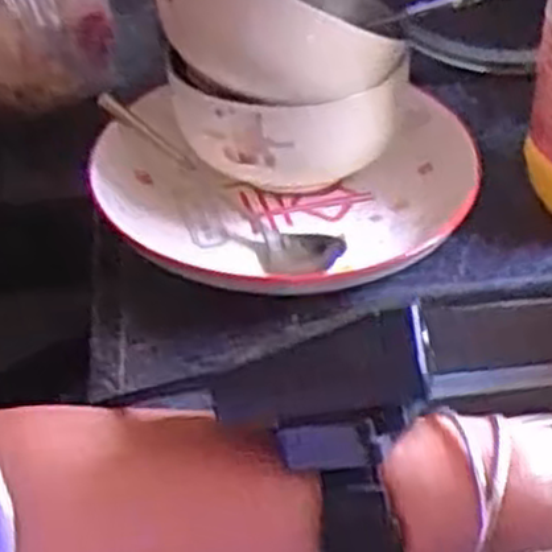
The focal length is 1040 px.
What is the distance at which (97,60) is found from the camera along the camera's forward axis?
24.89 inches

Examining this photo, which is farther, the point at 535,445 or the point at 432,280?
the point at 432,280

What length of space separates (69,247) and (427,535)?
13.21 inches

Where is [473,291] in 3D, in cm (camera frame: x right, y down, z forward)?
(10.0, 0.8, 52.4)

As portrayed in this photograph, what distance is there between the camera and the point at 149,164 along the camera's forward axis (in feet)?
1.86

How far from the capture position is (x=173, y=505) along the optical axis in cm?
32.8

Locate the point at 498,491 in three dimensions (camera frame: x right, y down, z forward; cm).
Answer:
(6.9, 6.7, 31.4)

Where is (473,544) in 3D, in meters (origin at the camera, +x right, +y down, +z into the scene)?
(0.062, 0.085, 0.319)

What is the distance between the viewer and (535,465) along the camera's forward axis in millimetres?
316

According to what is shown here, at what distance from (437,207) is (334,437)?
0.26m

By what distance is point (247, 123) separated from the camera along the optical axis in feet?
1.65

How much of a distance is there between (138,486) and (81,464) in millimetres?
20

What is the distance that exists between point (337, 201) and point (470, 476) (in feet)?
0.88

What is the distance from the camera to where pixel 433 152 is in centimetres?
57.3

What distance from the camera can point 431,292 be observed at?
1.714ft

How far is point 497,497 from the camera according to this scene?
313 millimetres

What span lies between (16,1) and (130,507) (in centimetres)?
35.0

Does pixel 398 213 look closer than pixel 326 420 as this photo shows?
No

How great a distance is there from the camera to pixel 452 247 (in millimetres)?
532

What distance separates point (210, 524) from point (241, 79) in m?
0.25
